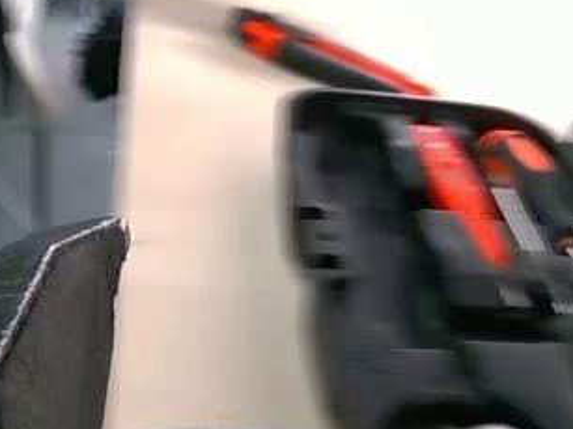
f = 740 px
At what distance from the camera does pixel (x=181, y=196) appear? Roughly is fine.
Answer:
30 cm
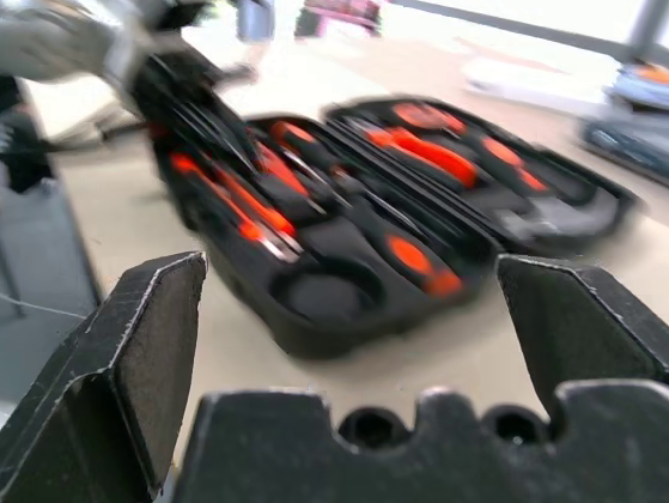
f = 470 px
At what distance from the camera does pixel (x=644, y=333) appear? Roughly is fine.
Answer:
6 cm
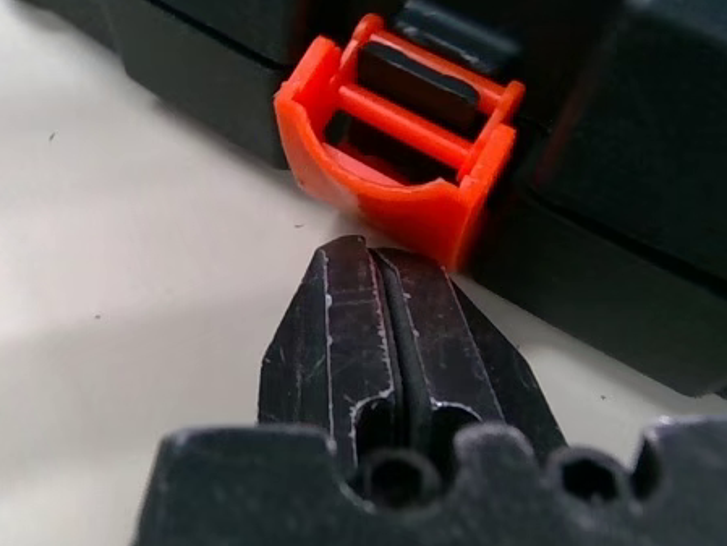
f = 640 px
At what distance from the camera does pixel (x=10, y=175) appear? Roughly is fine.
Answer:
10 cm
